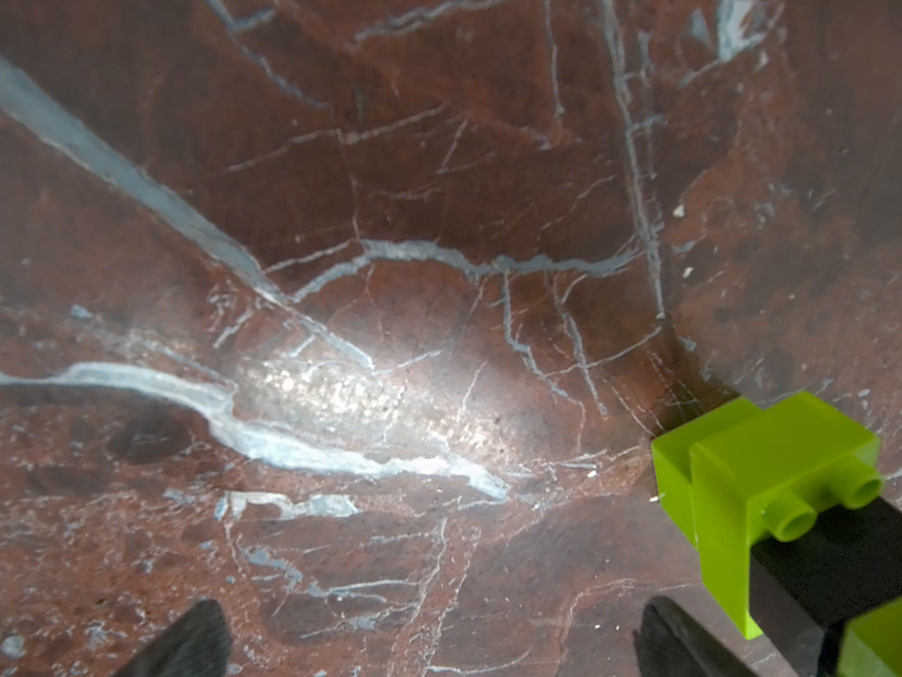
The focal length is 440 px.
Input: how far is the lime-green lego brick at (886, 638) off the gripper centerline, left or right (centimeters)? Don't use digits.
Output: right by eight centimetres
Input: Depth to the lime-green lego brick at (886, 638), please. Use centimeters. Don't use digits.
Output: eight centimetres
